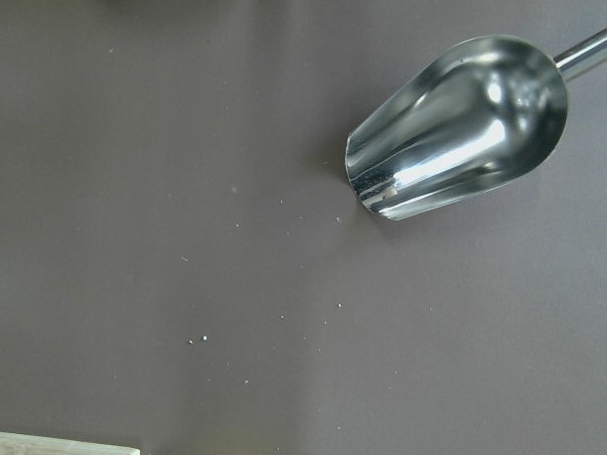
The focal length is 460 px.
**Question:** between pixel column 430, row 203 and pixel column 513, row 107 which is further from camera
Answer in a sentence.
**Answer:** Pixel column 430, row 203 is the farther one.

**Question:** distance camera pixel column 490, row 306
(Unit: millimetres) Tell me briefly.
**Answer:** Roughly 323mm from the viewpoint.

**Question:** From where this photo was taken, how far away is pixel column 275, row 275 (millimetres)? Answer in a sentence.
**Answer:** The camera is 337mm from pixel column 275, row 275.

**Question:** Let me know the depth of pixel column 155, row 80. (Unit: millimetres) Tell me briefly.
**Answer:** Approximately 355mm.

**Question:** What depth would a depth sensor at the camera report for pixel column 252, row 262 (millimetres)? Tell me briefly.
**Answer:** Looks like 339mm.

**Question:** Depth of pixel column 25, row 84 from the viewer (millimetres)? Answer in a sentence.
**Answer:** I'd say 364mm.

